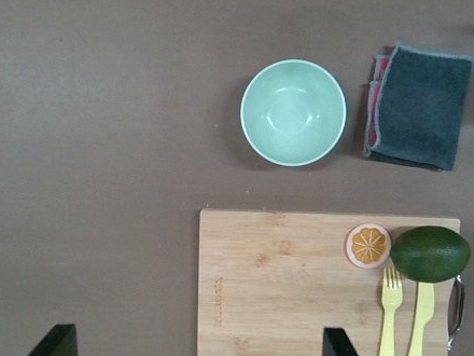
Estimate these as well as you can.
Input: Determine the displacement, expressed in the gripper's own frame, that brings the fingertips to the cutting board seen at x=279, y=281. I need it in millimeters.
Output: 77 millimeters to the right, 106 millimeters down, 363 millimeters forward
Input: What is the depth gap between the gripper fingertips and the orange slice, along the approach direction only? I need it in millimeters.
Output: 354 millimeters
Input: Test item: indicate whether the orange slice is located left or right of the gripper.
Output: Right
